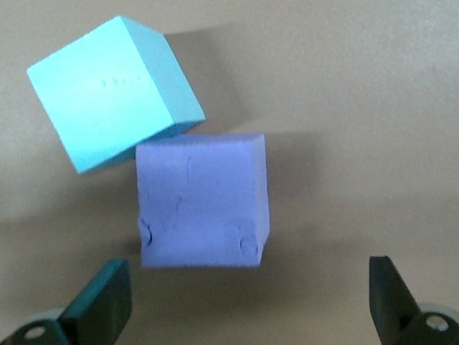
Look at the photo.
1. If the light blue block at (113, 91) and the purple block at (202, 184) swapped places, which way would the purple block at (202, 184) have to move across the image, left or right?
left
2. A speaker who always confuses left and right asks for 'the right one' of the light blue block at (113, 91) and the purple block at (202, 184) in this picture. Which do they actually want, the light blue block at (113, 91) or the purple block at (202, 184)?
the light blue block
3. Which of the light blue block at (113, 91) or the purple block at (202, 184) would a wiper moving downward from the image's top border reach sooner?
the light blue block
